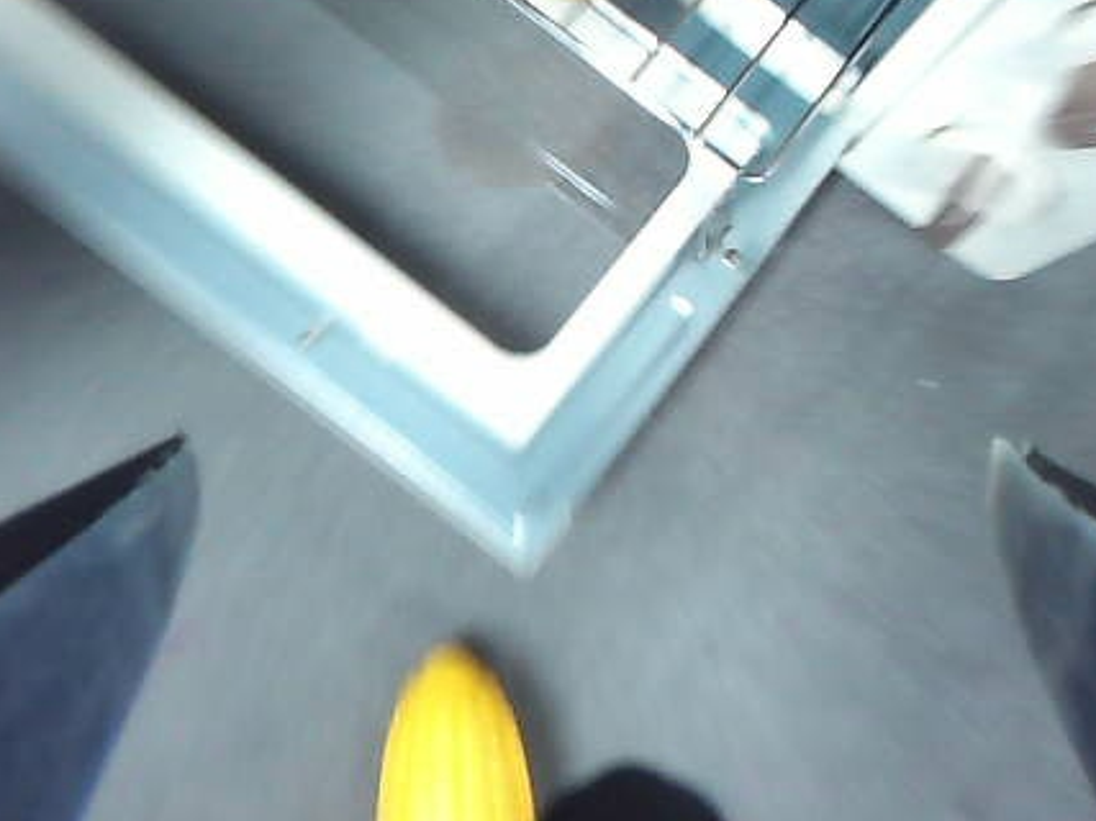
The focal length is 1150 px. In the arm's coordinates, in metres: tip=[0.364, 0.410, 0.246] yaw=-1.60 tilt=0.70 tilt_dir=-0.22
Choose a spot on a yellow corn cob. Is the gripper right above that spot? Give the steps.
Yellow corn cob: pixel (455, 788)
Spot straight below the gripper: (499, 549)
Gap right in the image ≈ -0.007 m
Gap up in the image ≈ -0.058 m
Image right, in the arm's axes = (cos(yaw), sin(yaw)) = (cos(-1.60), sin(-1.60)) = (-0.029, -1.000)
Image up, in the arm's axes = (-sin(yaw), cos(yaw)) = (1.000, -0.029)
Move = gap right × image right + gap up × image up = -0.007 × (-0.029, -1.000) + (-0.058) × (1.000, -0.029) = (-0.058, 0.009) m
Target = tip + move = (0.364, 0.410) + (-0.058, 0.009) = (0.306, 0.419) m
Length of the move = √((-0.058)² + 0.009²) = 0.059 m
Lined up (within 0.02 m)? 0.059 ≥ 0.02, so no
